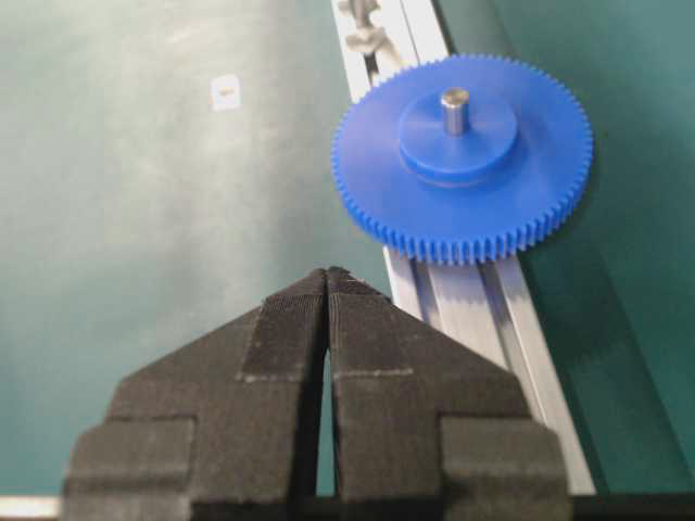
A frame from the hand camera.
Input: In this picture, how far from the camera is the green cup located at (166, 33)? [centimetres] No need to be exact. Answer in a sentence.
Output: I don't see the green cup anywhere in the frame.
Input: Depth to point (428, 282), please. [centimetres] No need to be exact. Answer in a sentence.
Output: It's 34 cm away.
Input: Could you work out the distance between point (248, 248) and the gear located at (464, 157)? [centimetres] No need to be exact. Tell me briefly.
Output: roughly 13 cm
